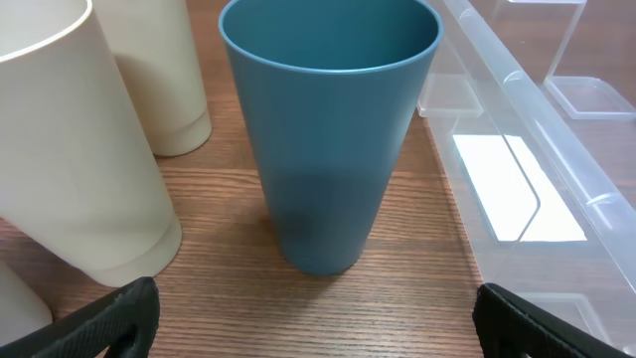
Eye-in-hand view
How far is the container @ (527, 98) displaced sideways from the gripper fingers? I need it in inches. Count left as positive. -4
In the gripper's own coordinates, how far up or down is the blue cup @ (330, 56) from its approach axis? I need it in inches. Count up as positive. 2
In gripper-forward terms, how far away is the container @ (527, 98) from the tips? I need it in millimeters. 90
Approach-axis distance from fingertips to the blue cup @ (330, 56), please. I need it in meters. 0.12
